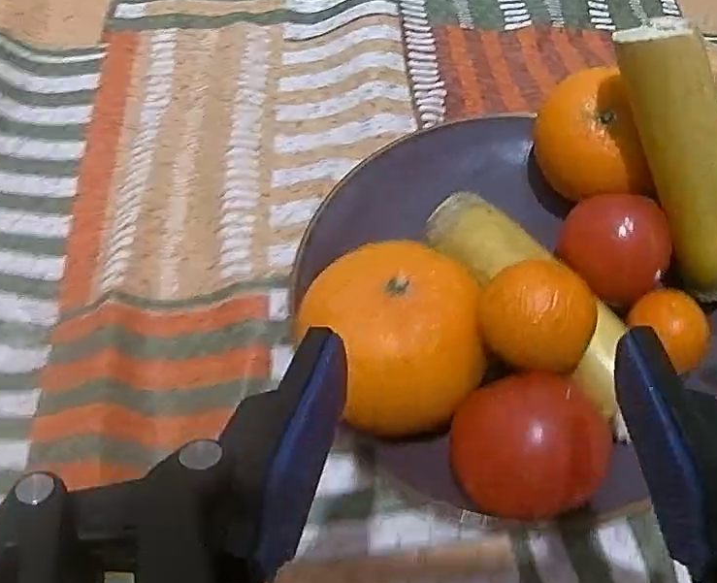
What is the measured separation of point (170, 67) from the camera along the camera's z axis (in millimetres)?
333

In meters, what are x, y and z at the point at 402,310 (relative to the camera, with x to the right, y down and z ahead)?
(0.013, 0.006, 0.186)

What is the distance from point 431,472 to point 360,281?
71 mm

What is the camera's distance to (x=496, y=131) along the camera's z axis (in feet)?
0.886

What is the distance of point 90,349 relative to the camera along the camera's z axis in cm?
23.7

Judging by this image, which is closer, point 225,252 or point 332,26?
point 225,252

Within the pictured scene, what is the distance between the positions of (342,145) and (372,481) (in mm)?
164

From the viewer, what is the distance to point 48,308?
260 millimetres

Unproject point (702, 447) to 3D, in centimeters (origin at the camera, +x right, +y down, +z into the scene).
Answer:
(4.8, 2.5, 7.4)

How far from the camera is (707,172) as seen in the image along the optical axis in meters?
0.187

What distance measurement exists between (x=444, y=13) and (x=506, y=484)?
0.961 ft

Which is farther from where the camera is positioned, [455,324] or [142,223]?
[142,223]

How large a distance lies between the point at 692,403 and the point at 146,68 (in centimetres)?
34.1

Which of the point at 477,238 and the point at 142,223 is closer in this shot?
the point at 477,238

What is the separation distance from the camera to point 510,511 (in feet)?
0.565

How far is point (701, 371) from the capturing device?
0.681 ft

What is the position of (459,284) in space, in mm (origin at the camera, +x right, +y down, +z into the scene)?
(33, -2, 194)

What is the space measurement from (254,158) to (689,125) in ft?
0.656

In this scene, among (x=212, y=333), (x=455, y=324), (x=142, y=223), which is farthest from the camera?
(x=142, y=223)

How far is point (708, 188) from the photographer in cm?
19.0

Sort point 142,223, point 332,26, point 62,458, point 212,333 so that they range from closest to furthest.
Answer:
point 62,458, point 212,333, point 142,223, point 332,26

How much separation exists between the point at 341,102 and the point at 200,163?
8.2 centimetres

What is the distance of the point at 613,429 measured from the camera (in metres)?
0.189
